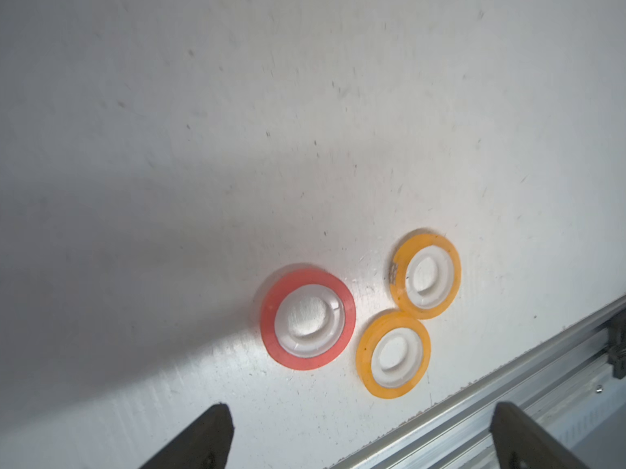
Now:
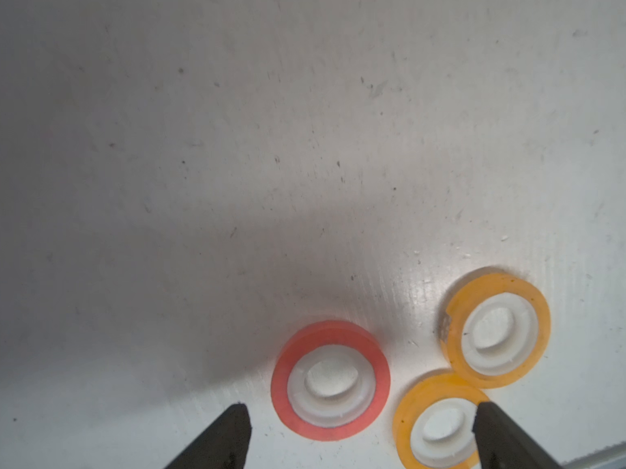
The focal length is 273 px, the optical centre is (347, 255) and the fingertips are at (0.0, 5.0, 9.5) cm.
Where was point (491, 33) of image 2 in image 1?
[416, 67]
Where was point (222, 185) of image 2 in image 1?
[221, 150]
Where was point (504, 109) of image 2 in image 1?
[425, 118]
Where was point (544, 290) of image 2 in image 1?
[456, 246]
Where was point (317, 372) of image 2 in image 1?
[298, 312]
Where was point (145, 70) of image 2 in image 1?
[159, 46]
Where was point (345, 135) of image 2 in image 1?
[320, 122]
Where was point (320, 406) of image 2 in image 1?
[300, 341]
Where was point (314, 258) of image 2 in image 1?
[296, 216]
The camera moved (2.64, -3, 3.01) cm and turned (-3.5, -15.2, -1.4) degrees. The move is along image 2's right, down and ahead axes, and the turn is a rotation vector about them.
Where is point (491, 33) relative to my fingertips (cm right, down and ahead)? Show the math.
Same point in image 1: (416, 67)
Lens distortion: small
With the camera's turn undone = (416, 67) rotated by (3.5, 15.2, 1.4) degrees = (513, 20)
Shift in x = 513 - 491 = 22 px
Pixels from centre = 513 - 347 = 166 px
Depth = (focal length * move right - pixels from centre * move ahead) / shift = (273 * 2.64 - 166 * 3.01) / 22 = (720.72 - 499.66) / 22 = 221.06 / 22 = 10.0 cm
Right of the camera ≈ 5.2 cm
Down from the camera ≈ -7.7 cm
From the fingertips = (right, down, depth) - fingertips = (5.2, -7.7, 10.0) - (0.0, 5.0, 9.5) = (5.2, -12.7, 0.5) cm
Is that point where the fingertips would close? no
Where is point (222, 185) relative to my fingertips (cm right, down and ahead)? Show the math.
Same point in image 1: (221, 150)
Lens distortion: small
With the camera's turn undone = (221, 150) rotated by (3.5, 15.2, 1.4) degrees = (302, 138)
Shift in x = 302 - 222 = 80 px
Pixels from centre = 302 - 347 = -45 px
Depth = (focal length * move right - pixels from centre * move ahead) / shift = (273 * 2.64 - (-45) * 3.01) / 80 = (720.72 - (-135.45)) / 80 = 856.17 / 80 = 10.7 cm
Right of the camera = (x - centre x) * depth / focal length = (222 - 347) * 10.7 / 273 = -4.9 cm
Down from the camera = (y - centre y) * depth / focal length = (185 - 255) * 10.7 / 273 = -2.7 cm
From the fingertips = (right, down, depth) - fingertips = (-4.9, -2.7, 10.7) - (0.0, 5.0, 9.5) = (-4.9, -7.7, 1.2) cm
Is that point where the fingertips would close? no
